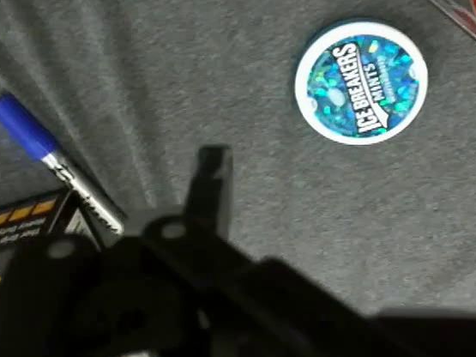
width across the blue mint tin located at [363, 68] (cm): 8
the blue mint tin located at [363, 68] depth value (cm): 37
